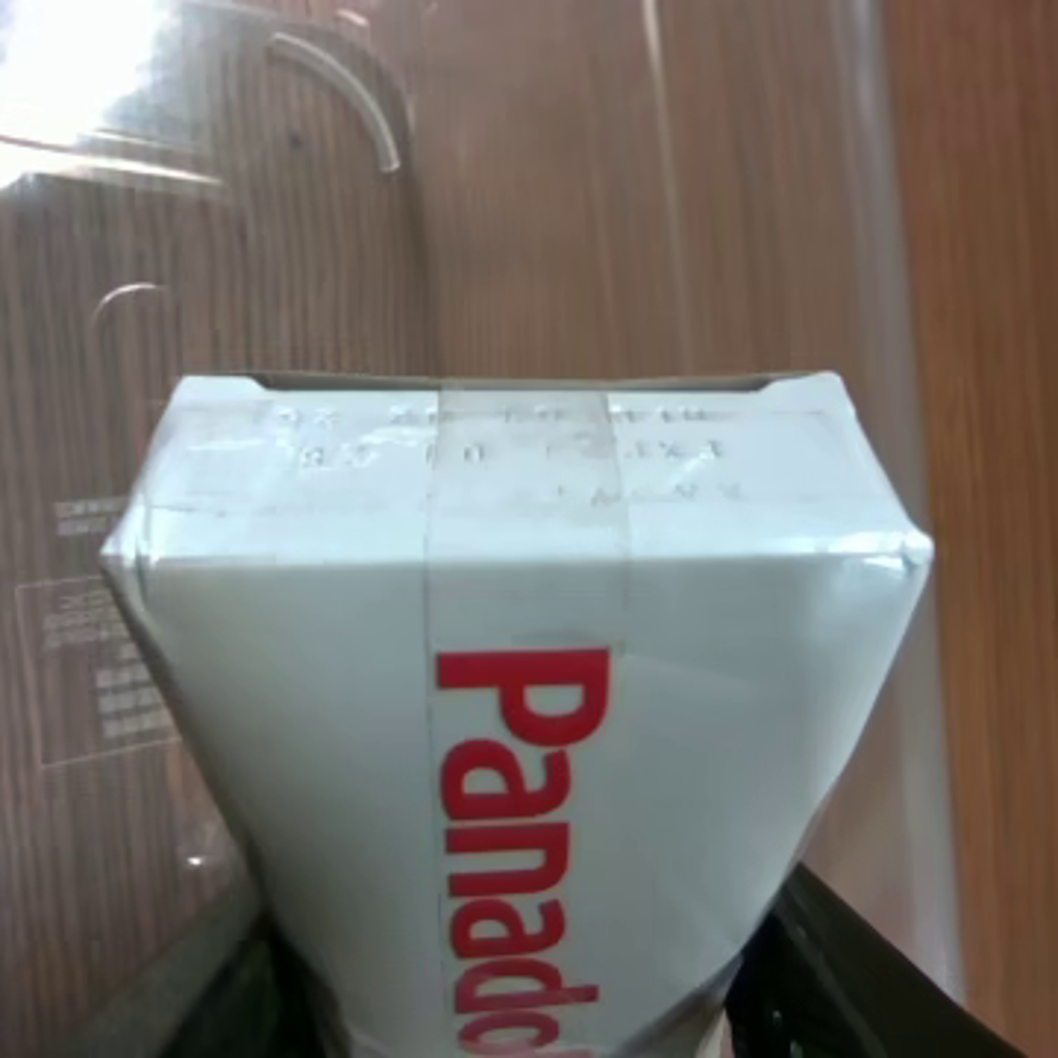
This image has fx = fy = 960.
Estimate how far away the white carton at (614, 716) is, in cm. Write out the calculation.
Physical span ≈ 4.6 cm
Edges: (178, 719), (866, 715)
Apparent span = √((866 - 178)² + (719 - 715)²) = 688 px
Depth = focal length · physical span / apparent span = 960 · 4.6 / 688 = 6.4 cm
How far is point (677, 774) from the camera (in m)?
0.066
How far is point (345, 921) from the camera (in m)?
0.070
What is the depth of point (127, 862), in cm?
16.0
